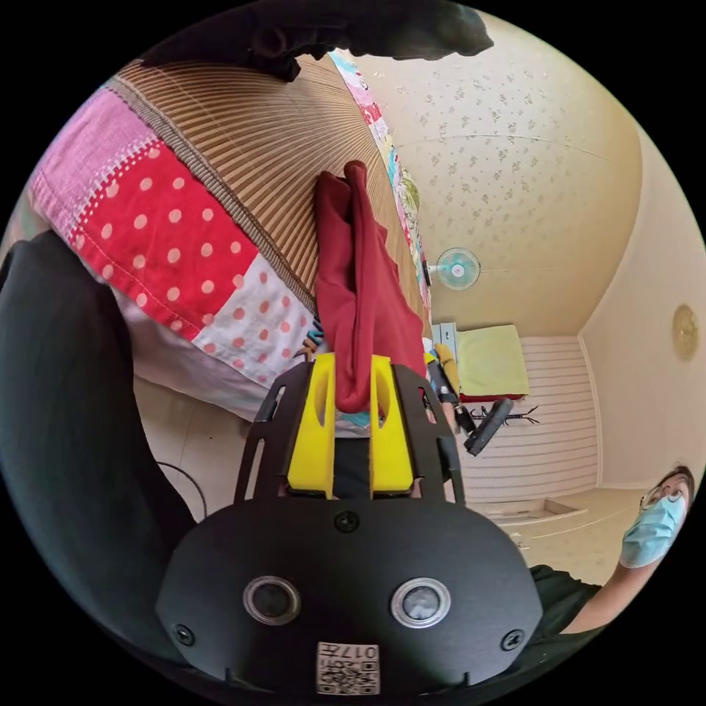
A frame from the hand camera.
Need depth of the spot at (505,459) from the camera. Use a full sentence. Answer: From where the picture was taken, the spot at (505,459) is about 2.53 metres away.
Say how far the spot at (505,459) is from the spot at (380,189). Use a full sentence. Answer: The vector from the spot at (505,459) to the spot at (380,189) has a length of 3.70 metres.
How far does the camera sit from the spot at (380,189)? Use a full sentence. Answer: From where the picture was taken, the spot at (380,189) is about 0.66 metres away.
